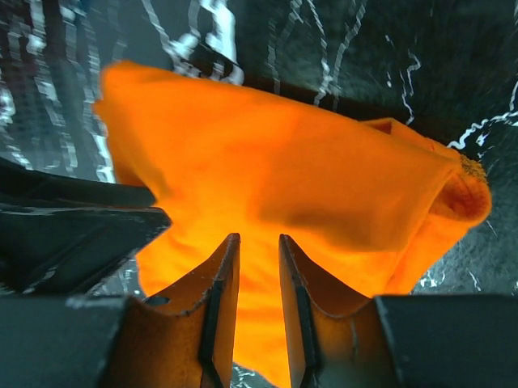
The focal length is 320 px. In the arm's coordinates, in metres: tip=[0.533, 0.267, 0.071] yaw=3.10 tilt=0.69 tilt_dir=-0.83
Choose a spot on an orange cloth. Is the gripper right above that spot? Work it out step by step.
Orange cloth: pixel (375, 198)
Going straight down, the gripper lands at: (277, 222)
Offset right in the picture: about 0.045 m
Offset up in the picture: about 0.022 m
Picture right, in the arm's axes = (cos(yaw), sin(yaw)) = (cos(3.10), sin(3.10)) = (-0.999, 0.042)
Picture up, in the arm's axes = (-sin(yaw), cos(yaw)) = (-0.042, -0.999)
Move = offset right * picture right + offset up * picture up = 0.045 * (-0.999, 0.042) + 0.022 * (-0.042, -0.999) = (-0.046, -0.020) m
Goal = tip + move = (0.533, 0.267) + (-0.046, -0.020) = (0.487, 0.247) m
Length of the move = sqrt((-0.046)^2 + (-0.020)^2) = 0.050 m
Lined up (within 0.02 m)? 0.050 >= 0.02, so no
